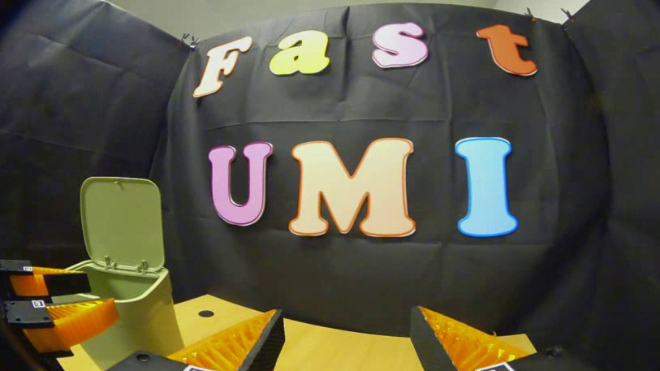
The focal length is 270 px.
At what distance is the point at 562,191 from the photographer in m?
0.51

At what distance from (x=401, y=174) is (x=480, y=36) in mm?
623

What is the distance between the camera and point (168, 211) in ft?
3.30

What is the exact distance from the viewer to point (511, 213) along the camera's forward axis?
21.77 inches

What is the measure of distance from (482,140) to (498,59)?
0.34m

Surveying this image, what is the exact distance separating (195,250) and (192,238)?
0.05 meters

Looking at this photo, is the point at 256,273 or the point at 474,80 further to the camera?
the point at 256,273

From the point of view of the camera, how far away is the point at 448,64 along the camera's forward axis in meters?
0.68

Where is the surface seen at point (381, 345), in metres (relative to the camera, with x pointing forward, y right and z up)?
(0.574, 0.132, -0.472)

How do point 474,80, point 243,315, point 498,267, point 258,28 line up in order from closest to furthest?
point 498,267
point 474,80
point 243,315
point 258,28

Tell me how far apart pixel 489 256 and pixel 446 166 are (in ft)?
0.92

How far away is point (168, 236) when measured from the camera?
38.96 inches

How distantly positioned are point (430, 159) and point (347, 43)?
0.56 m

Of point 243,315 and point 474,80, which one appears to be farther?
point 243,315

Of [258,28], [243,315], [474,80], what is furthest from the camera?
[258,28]

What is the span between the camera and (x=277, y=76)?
901mm

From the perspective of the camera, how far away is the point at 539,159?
1.785ft

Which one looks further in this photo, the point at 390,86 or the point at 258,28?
the point at 258,28

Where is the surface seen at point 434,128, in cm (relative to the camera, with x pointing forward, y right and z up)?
(66.5, 27.7, 17.9)

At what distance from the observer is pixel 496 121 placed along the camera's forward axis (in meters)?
0.60

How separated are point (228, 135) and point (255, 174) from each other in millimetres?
234

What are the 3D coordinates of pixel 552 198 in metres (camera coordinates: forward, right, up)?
(0.515, 0.572, -0.017)

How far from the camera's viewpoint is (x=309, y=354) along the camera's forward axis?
20.80 inches
